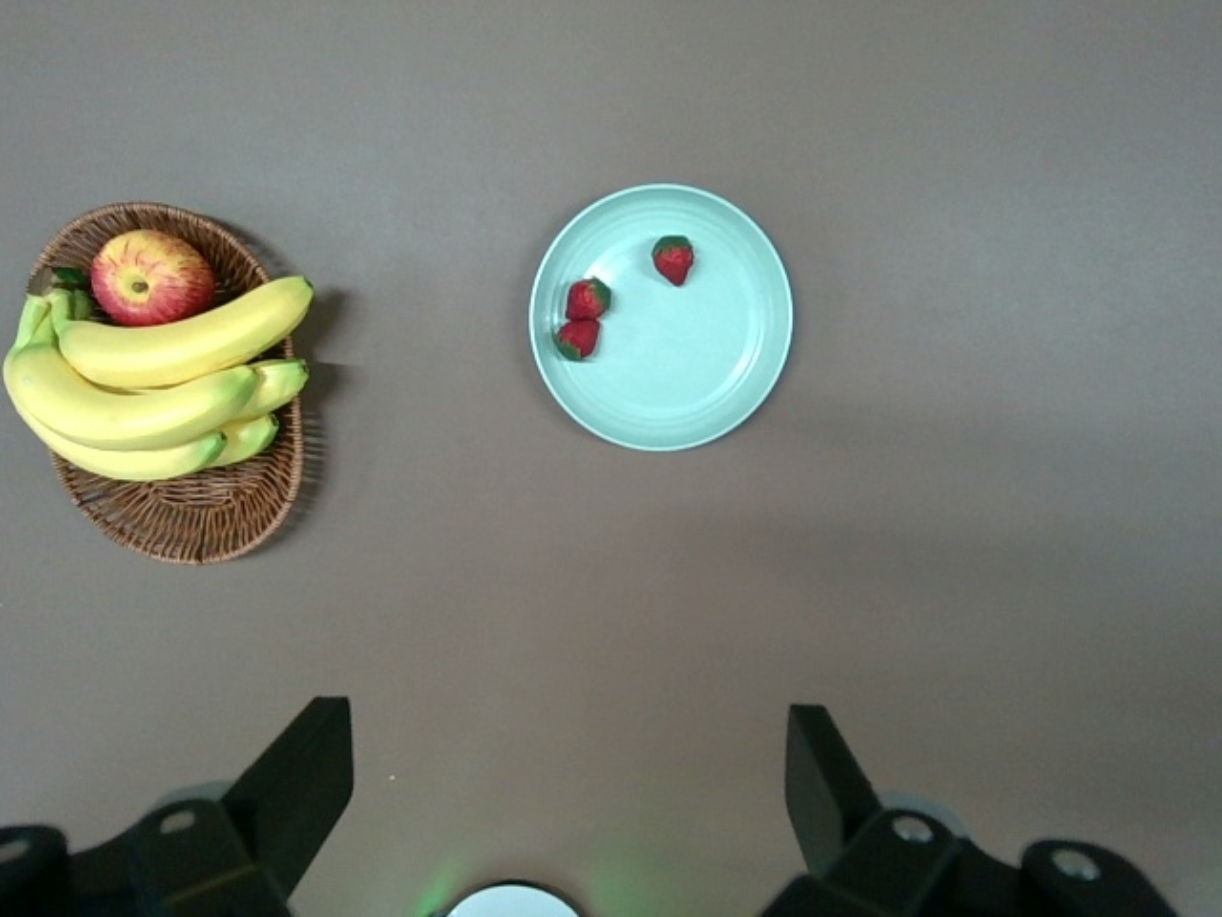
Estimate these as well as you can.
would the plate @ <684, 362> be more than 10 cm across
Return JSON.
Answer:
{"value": true}
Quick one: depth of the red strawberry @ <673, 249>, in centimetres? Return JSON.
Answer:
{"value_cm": 54.0}
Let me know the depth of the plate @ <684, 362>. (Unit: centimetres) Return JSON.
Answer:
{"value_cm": 58.2}
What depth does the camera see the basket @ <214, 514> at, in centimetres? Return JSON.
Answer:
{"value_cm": 61.1}
